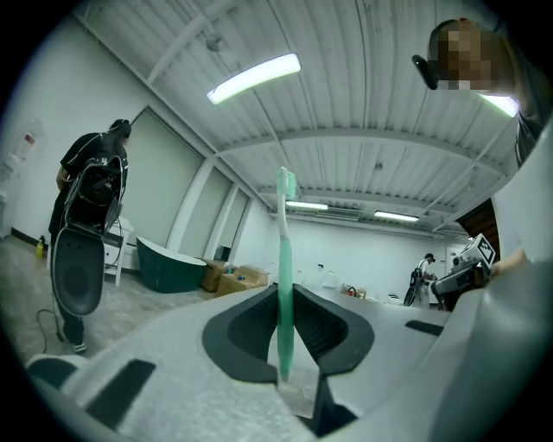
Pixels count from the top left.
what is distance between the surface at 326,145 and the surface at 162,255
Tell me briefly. It comes to 9.7 feet.
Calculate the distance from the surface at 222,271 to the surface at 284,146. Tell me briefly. Just about 8.6 feet.
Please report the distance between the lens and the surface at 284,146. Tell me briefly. Roughly 7.2 feet.
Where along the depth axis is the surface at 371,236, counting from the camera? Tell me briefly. Its depth is about 12.3 feet.
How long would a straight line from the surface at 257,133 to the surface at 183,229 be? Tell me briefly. I get 7.4 feet.
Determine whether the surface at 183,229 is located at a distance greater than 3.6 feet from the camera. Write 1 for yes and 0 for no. 1
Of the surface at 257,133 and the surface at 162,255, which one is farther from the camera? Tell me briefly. The surface at 257,133 sits farther back.
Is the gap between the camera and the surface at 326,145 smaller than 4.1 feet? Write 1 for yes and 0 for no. 0
